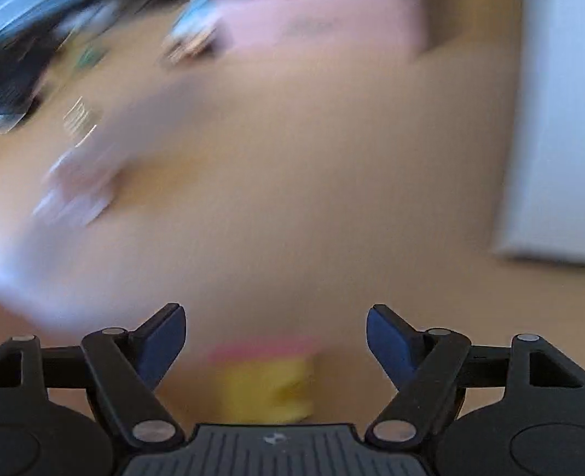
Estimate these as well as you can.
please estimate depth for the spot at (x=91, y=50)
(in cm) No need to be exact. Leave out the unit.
56
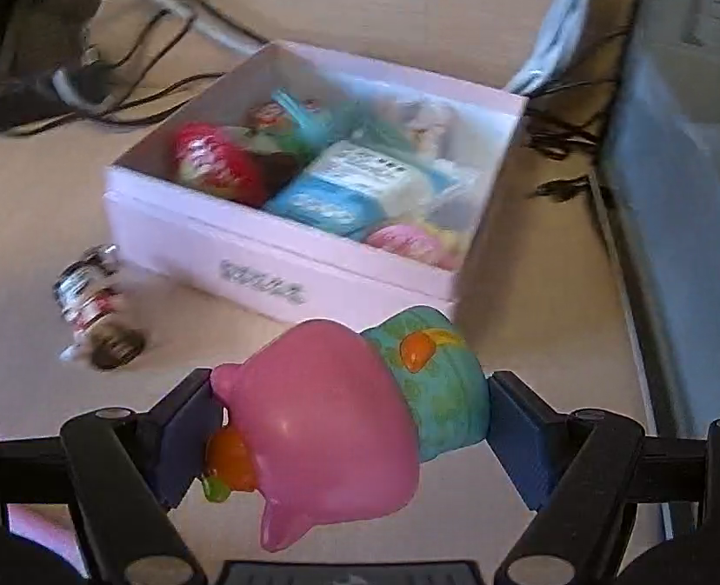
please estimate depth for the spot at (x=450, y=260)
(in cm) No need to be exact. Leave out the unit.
32
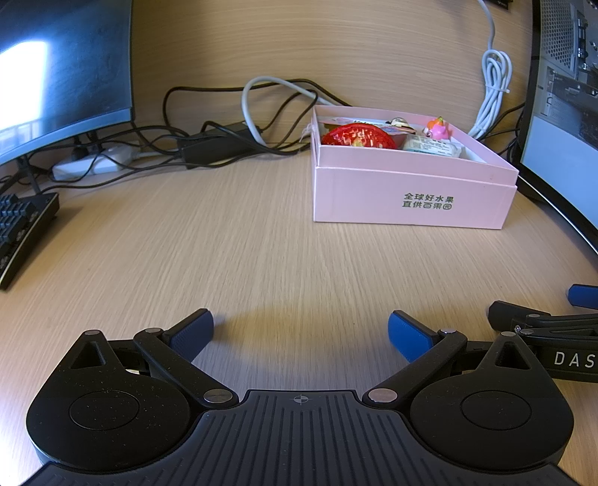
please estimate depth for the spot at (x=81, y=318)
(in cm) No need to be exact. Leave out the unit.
15
